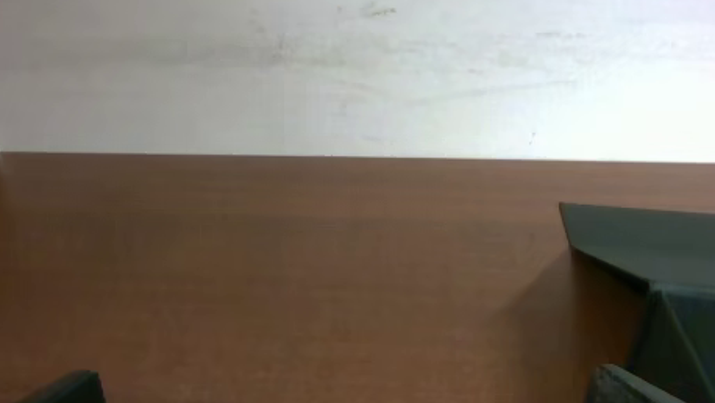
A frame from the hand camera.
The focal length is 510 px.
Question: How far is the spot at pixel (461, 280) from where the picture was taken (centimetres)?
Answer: Around 40.9 cm.

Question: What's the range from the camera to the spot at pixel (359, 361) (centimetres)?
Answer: Somewhere near 33.2 cm.

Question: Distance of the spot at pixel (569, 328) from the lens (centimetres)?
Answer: Roughly 35.5 cm.

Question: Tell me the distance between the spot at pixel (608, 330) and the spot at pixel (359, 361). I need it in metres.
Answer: Just about 0.175 m.

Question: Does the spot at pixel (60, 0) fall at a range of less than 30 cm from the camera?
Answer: no

